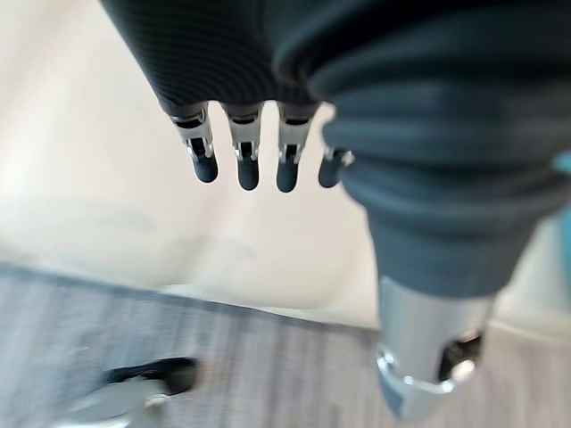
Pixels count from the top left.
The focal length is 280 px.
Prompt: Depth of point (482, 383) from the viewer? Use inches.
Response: 40.3 in

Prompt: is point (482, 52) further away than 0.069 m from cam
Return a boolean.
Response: False

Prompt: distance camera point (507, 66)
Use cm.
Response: 4.0 cm

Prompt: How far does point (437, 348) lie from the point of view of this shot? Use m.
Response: 0.061 m

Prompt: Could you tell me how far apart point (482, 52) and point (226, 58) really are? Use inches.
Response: 2.1 in

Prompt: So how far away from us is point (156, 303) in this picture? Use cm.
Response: 54.5 cm

